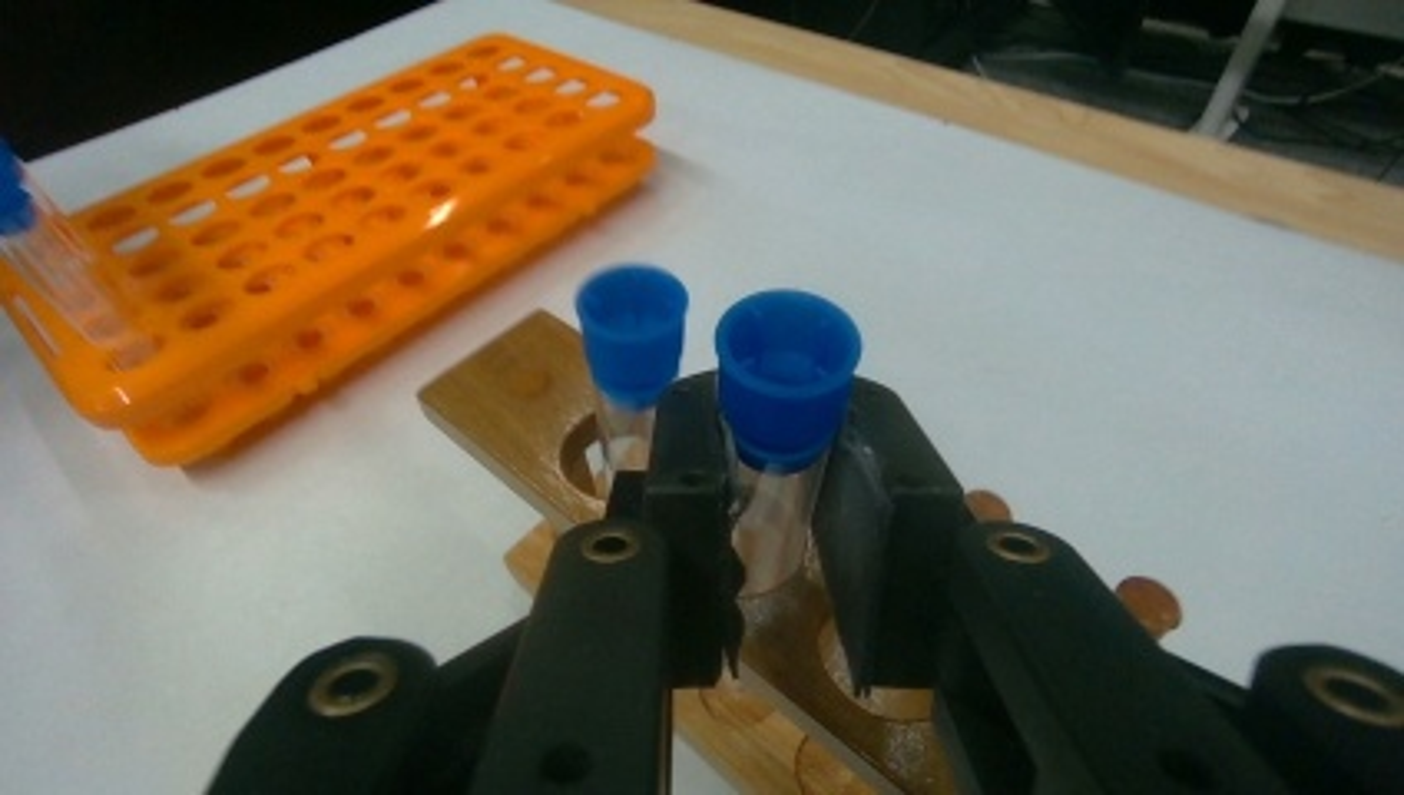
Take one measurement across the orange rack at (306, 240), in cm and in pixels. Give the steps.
True span ≈ 24.0 cm
Endpoints: (60, 385), (582, 64)
Span in pixels = √((582 - 60)² + (385 - 64)²) = 613 px
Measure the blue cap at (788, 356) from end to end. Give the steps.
True span ≈ 1.8 cm
Endpoints: (788, 293), (788, 472)
Span in pixels = 472 - 293 = 179 px
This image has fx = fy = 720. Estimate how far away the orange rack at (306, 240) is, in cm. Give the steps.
Depth = focal length · true span / span in pixels = 720 · 24.0 / 613 = 28.2 cm
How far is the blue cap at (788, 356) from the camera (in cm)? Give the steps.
Depth = focal length · true span / span in pixels = 720 · 1.8 / 179 = 7.2 cm
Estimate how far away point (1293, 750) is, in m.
0.051
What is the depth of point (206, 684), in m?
0.201
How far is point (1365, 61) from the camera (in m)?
1.563
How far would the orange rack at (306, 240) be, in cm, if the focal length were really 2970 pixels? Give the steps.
Depth = focal length · true span / span in pixels = 2970 · 24.0 / 613 = 116.3 cm
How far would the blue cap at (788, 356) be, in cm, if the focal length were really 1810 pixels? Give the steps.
Depth = focal length · true span / span in pixels = 1810 · 1.8 / 179 = 18.2 cm
